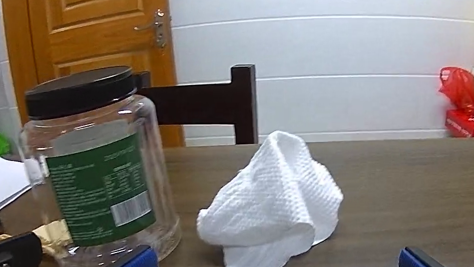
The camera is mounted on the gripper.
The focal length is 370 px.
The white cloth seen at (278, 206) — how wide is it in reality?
12.1 centimetres
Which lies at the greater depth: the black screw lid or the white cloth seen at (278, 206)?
the white cloth
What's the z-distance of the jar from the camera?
23.8 centimetres
